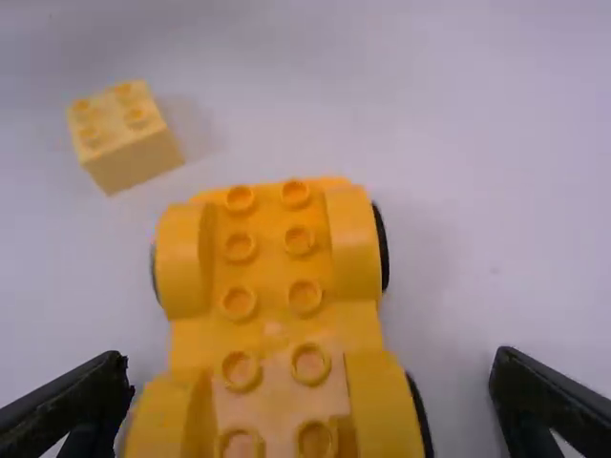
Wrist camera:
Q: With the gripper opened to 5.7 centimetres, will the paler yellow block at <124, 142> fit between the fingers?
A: Yep.
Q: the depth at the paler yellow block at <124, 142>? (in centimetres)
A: 13.7 centimetres.
